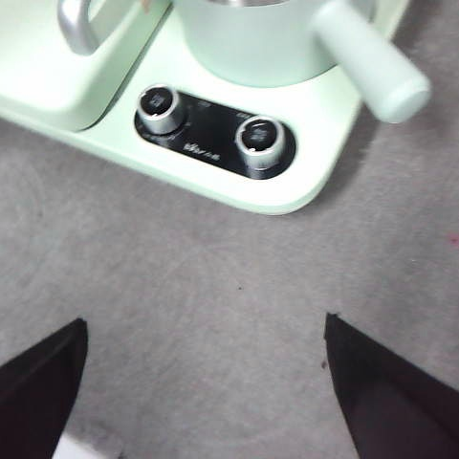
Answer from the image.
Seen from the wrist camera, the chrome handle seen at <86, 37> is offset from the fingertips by 9.0 cm to the left.
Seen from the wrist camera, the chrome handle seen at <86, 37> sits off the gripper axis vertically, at 8.8 cm up.
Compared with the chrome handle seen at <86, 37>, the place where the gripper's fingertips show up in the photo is lower.
